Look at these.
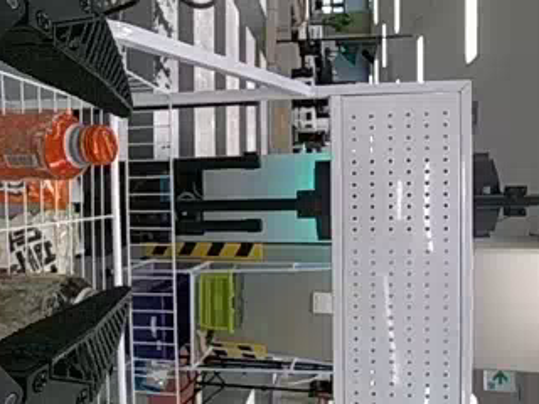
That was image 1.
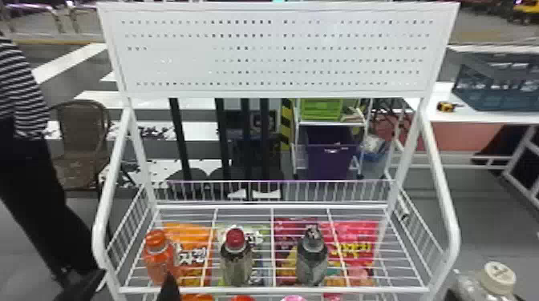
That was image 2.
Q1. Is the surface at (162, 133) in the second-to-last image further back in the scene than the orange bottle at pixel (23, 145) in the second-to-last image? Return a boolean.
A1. true

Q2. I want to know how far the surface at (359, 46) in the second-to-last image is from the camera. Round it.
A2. That's 642 cm.

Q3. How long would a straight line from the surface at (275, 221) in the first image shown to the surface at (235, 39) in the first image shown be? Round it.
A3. It's about 304 cm.

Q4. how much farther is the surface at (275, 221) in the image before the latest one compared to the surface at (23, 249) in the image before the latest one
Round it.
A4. Around 171 cm deeper.

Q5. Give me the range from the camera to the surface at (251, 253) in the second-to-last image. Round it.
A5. Maybe 221 cm.

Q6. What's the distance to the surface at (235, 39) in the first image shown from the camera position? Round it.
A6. The surface at (235, 39) in the first image shown sits about 442 cm away.

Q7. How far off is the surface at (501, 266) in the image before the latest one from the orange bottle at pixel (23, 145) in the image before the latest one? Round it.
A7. Around 228 cm, point to point.

